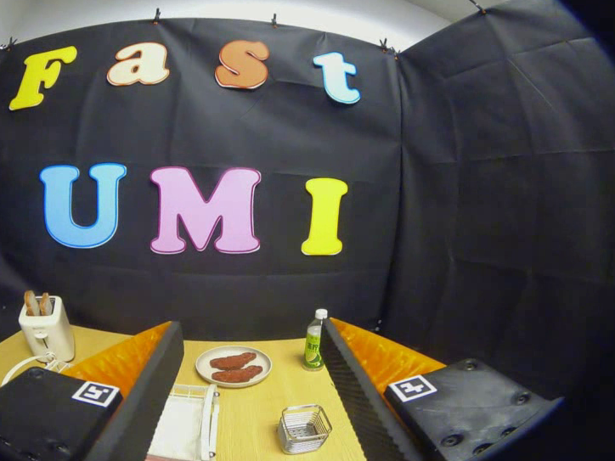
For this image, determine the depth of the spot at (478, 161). 0.799m.
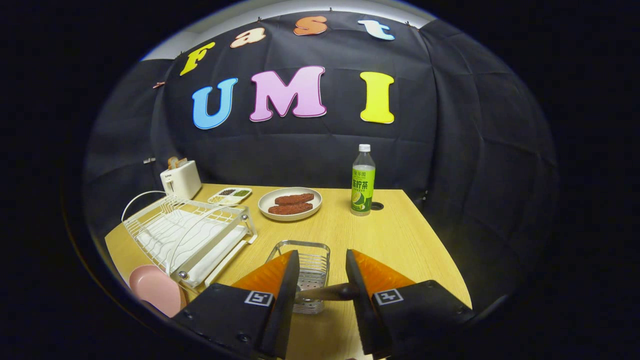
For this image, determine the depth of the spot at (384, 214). 0.435m.
